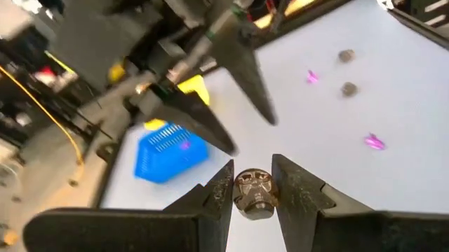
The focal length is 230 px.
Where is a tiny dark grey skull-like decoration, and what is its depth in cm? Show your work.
Position in the image: (254, 190)
Endpoints: (251, 169), (258, 219)
Size in pixels = sqrt((258 - 251)^2 + (219 - 169)^2) = 50 px
True size ≈ 1.9 cm
Distance = focal length * true size / size in pixels = 230 * 1.9 / 50 = 8.7 cm
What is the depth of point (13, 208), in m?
2.700
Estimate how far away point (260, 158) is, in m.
0.387
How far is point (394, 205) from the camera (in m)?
0.255
